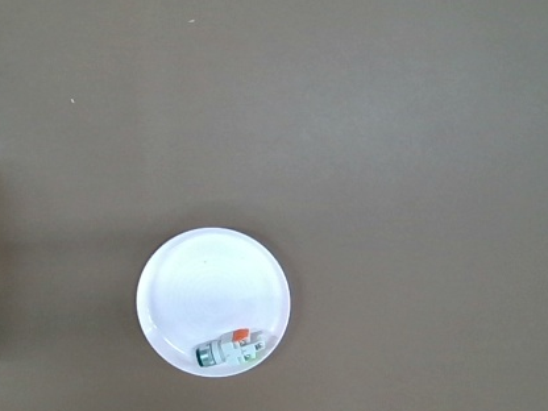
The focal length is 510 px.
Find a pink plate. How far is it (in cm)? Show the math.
Location: (208, 273)
Opposite edges: (136, 302), (290, 302)
Apparent size = 290 − 136 = 154 px
Physical size ≈ 18.6 cm
Depth = focal length × physical size ÷ apparent size = 510 × 18.6 ÷ 154 = 61.6 cm
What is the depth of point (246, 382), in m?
0.644
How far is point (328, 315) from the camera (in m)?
0.629
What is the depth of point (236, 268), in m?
0.619
